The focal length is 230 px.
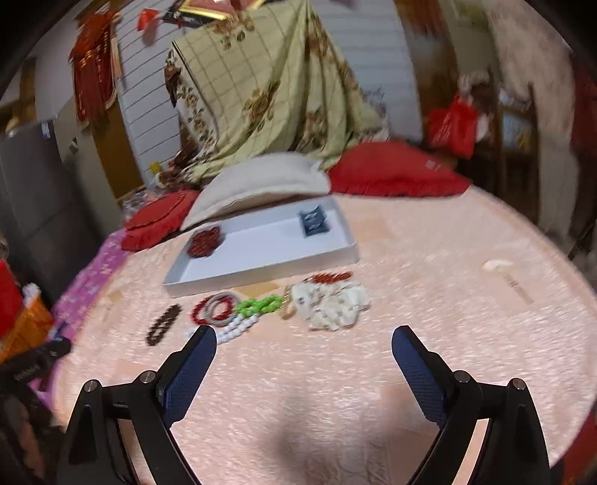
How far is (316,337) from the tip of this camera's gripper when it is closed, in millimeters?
133

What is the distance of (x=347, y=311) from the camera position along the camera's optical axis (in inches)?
9.62

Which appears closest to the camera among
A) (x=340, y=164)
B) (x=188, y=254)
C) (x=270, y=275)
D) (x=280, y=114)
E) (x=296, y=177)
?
(x=270, y=275)

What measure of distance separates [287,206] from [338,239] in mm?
160

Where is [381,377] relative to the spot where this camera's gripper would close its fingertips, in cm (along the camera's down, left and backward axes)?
(7.2, -7.8, -6.6)

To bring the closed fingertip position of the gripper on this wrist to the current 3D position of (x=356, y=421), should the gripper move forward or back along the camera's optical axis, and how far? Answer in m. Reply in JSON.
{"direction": "forward", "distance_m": 0.037}

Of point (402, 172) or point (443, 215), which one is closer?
point (443, 215)

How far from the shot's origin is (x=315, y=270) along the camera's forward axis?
34.6cm

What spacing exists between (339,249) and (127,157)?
5.161 feet

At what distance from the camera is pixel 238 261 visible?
41.2cm

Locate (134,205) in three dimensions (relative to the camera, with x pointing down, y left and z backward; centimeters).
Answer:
(-30.0, 82.6, -89.9)

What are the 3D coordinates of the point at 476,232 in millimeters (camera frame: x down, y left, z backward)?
(-60, -324, -331)

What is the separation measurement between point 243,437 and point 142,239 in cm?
65.0

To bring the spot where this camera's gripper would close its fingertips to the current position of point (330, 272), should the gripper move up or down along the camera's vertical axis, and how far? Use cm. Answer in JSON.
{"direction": "up", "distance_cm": 2.6}

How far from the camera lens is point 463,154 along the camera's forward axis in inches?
30.82

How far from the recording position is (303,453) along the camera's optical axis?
0.15m

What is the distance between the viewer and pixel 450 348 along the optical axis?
7.67 inches

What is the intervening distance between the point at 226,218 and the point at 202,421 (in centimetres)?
52.9

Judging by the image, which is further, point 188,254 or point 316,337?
point 188,254

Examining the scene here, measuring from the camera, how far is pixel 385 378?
194 mm

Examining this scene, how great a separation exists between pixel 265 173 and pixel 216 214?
0.18 m

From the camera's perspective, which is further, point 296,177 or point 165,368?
point 296,177

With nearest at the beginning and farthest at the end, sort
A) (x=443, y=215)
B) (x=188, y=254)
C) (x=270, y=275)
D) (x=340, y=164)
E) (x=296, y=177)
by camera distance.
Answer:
(x=270, y=275), (x=443, y=215), (x=188, y=254), (x=296, y=177), (x=340, y=164)

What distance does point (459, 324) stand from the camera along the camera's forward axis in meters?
0.21

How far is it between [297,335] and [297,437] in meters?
0.12

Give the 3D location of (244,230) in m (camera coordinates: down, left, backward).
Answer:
(-0.080, 0.128, -0.514)

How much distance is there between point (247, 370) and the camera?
0.765ft
